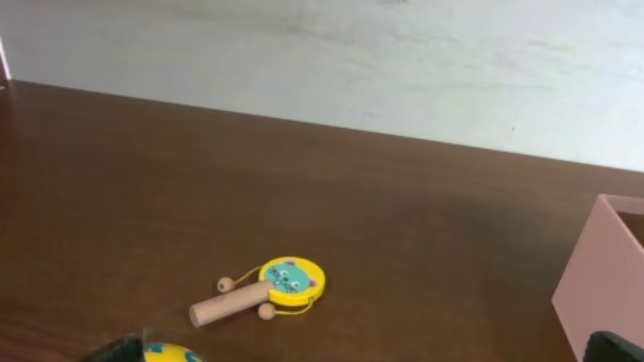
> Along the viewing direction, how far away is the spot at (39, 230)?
Somewhere near 399 mm.
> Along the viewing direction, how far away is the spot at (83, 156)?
Somewhere near 514 mm.
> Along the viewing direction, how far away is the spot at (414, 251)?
Somewhere near 400 mm.
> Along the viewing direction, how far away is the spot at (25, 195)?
Somewhere near 443 mm.
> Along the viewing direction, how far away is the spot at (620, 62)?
Somewhere near 527 mm.
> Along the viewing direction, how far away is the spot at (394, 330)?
Somewhere near 320 mm.
